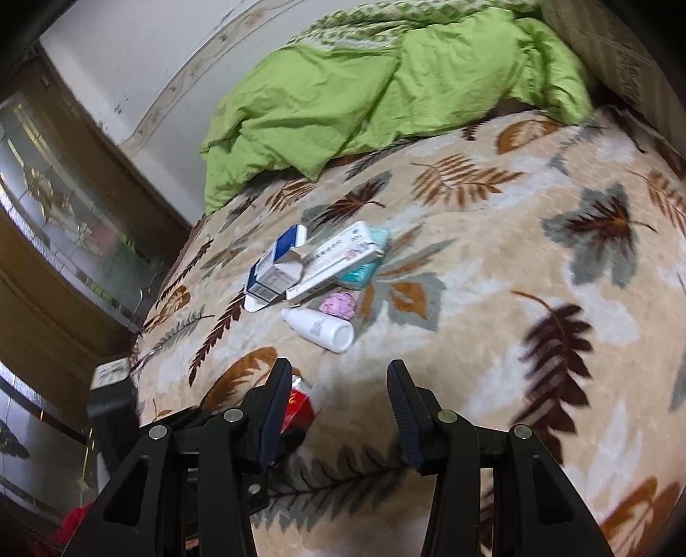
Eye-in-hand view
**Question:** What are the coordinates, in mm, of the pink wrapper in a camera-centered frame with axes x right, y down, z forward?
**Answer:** (0, 9, 245)

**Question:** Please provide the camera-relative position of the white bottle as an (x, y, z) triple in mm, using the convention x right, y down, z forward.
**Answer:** (-16, 28, 231)

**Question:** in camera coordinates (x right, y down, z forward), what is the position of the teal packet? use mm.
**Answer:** (31, -30, 266)

